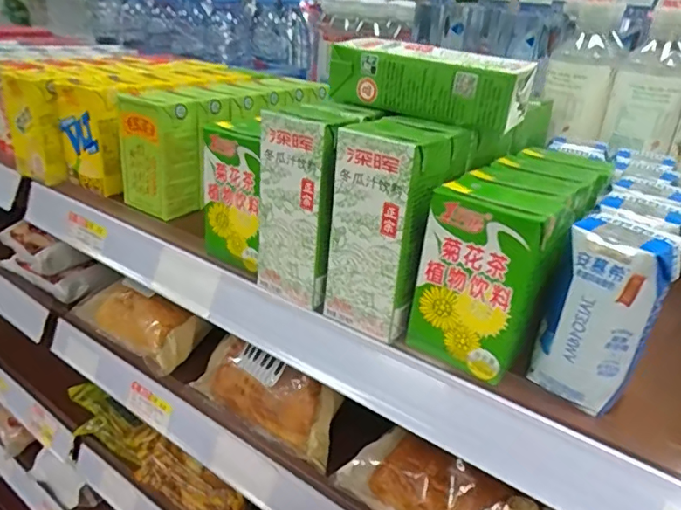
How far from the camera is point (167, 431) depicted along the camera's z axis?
551 millimetres

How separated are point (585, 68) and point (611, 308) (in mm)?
301

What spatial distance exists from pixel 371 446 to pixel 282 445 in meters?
0.10

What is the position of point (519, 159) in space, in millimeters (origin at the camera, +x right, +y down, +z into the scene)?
(130, -69, 392)

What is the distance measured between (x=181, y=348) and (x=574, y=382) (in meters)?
0.40

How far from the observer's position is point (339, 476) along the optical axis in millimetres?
423

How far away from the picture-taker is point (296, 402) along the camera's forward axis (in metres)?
0.48

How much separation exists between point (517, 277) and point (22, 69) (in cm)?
58.4

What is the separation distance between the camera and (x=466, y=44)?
647mm

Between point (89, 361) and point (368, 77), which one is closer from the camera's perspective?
point (368, 77)

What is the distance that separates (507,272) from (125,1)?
2.480 feet

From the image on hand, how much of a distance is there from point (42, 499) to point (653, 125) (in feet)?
3.43

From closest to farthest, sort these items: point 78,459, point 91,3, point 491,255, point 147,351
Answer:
point 491,255 → point 147,351 → point 78,459 → point 91,3

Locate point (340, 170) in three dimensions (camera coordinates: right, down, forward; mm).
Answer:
(0, -52, 335)

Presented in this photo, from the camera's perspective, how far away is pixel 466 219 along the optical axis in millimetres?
303

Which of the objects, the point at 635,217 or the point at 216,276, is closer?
the point at 635,217

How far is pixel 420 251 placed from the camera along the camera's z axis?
32.9 centimetres

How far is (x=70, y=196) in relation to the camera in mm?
569

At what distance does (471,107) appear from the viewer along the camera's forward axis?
0.34 meters

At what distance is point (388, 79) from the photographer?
0.36m

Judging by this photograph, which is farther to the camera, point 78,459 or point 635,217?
point 78,459

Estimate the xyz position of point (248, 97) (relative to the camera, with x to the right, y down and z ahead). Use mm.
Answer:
(-90, -154, 531)

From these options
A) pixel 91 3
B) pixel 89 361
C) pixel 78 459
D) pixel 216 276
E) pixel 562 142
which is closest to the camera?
pixel 216 276
